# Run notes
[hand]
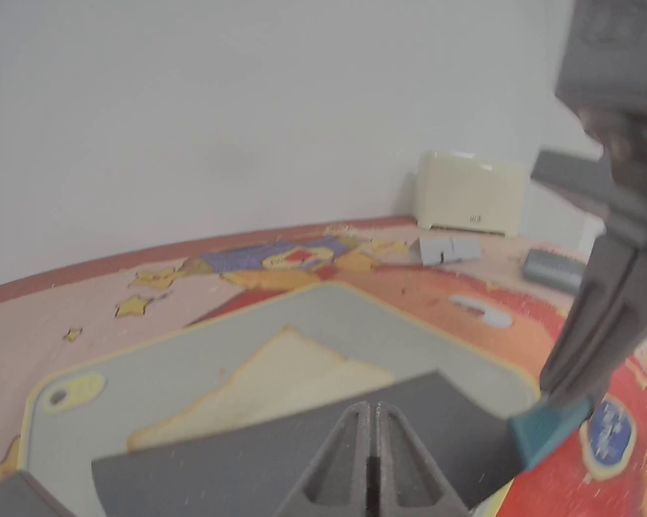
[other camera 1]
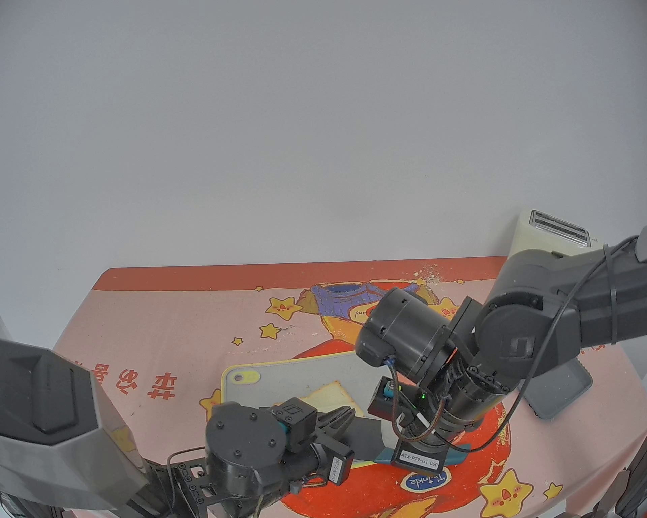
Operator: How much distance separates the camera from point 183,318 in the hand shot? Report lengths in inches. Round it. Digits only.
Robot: 8
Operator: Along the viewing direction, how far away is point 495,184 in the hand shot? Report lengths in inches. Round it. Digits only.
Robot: 17
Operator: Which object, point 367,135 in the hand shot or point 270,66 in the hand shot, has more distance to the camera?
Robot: point 367,135 in the hand shot
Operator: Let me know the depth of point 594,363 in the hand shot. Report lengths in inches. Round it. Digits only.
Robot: 2
